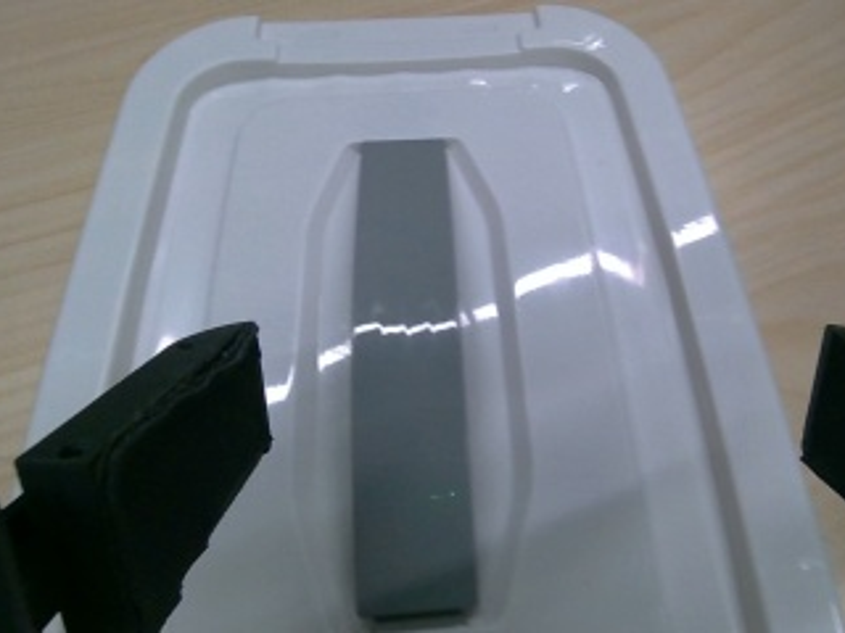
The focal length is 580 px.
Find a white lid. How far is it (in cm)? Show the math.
Position in the image: (254, 238)
Edge pixels: (59, 319), (753, 319)
Size in the image = 753 - 59 = 694 px
Real size ≈ 17.6 cm
Distance = focal length * real size / size in the image = 580 * 17.6 / 694 = 14.7 cm
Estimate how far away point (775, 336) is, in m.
0.15
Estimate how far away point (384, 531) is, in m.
0.12
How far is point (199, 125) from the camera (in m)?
0.18
